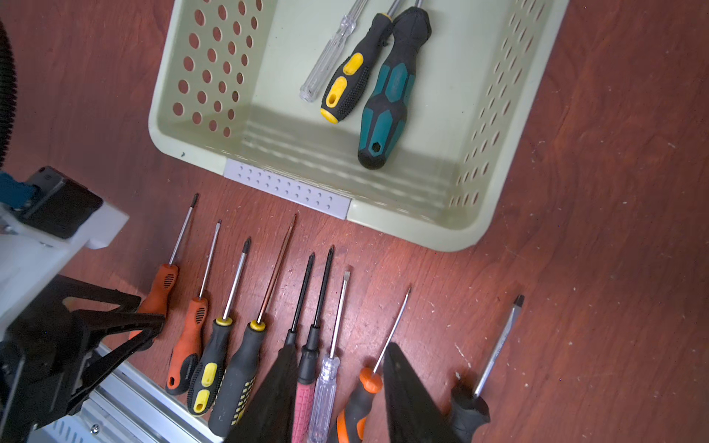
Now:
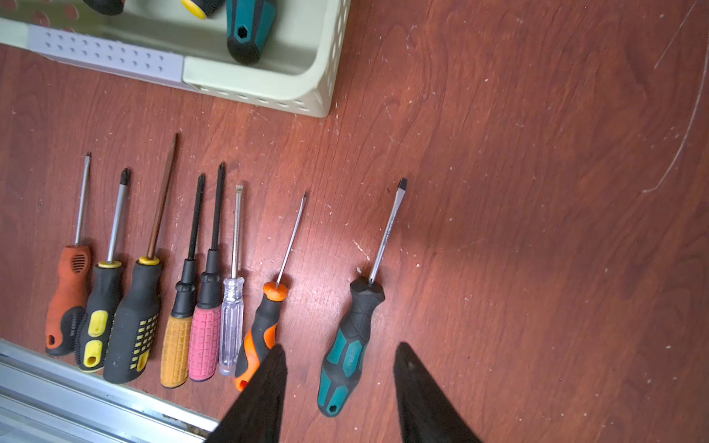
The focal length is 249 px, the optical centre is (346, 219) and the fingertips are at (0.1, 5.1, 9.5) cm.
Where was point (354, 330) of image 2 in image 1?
out of view
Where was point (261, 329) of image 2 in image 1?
[355, 418]
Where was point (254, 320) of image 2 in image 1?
[345, 403]
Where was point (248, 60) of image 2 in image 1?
[374, 166]
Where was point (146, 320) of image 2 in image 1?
[249, 381]
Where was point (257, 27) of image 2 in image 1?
[389, 142]
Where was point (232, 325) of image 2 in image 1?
[325, 404]
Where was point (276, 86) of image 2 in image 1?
[428, 233]
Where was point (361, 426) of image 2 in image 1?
out of view
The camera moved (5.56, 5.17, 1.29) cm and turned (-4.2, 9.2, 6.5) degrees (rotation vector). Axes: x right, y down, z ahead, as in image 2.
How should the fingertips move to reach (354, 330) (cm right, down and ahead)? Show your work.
In image 1: out of view, so can't triangulate
Depth ≈ 18.2 cm
Right of the camera ≈ 0.6 cm
Down from the camera ≈ 7.6 cm
From the fingertips = (right, down, depth) - fingertips = (0.6, 7.6, 18.2) - (0.1, 5.1, 9.5) = (0.5, 2.5, 8.7) cm
Between the fingers? no
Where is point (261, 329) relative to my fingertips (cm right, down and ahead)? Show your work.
In image 1: (355, 418)
Lens distortion: small
Without the rotation = (355, 418) rotated by (4.2, -9.2, -6.5) degrees = (336, 390)
Parallax in x = 336 - 261 = 75 px
Pixels from centre = 336 - 346 = -10 px
Depth = (focal length * move right - pixels from centre * move ahead) / parallax = (249 * 5.56 - (-10) * 1.29) / 75 = (1384.44 - (-12.9)) / 75 = 1397.34 / 75 = 18.6 cm
Right of the camera ≈ -6.3 cm
Down from the camera ≈ 7.7 cm
From the fingertips = (right, down, depth) - fingertips = (-6.3, 7.7, 18.6) - (0.1, 5.1, 9.5) = (-6.4, 2.6, 9.1) cm
Between the fingers? no
